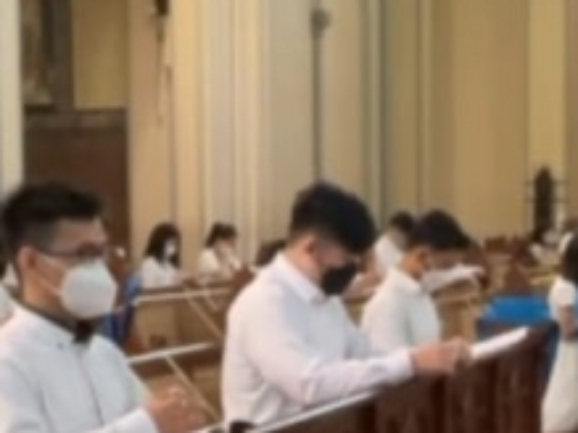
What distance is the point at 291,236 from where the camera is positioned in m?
4.07

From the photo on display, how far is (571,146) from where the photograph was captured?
65.1ft

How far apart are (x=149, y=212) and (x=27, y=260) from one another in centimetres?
1330

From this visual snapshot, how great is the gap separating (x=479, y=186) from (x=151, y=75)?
20.1 feet

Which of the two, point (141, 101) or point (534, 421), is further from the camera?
point (141, 101)

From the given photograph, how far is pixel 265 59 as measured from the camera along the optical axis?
15584 mm

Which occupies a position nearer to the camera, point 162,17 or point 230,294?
point 230,294

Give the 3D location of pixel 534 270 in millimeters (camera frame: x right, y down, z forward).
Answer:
(2351, 520, 13483)

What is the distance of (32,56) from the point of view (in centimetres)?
1756

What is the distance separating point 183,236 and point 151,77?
2.01 metres

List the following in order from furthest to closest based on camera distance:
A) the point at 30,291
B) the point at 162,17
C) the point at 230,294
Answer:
1. the point at 162,17
2. the point at 230,294
3. the point at 30,291

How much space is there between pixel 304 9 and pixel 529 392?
497 inches

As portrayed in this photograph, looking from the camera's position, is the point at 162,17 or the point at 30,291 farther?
the point at 162,17

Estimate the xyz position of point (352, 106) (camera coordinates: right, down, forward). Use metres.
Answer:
(0.86, -1.49, 19.22)

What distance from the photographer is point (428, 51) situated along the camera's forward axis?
2028cm

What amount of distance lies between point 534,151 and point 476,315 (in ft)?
35.4

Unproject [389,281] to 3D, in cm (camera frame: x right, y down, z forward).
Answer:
(39, 25, 550)

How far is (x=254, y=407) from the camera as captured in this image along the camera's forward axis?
4.13 meters

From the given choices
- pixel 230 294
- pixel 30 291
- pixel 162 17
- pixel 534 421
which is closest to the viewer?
pixel 30 291

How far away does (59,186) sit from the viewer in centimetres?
322

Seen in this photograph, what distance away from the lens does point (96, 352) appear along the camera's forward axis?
3.23 m

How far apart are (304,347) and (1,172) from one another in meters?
7.80

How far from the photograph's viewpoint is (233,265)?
13008 millimetres
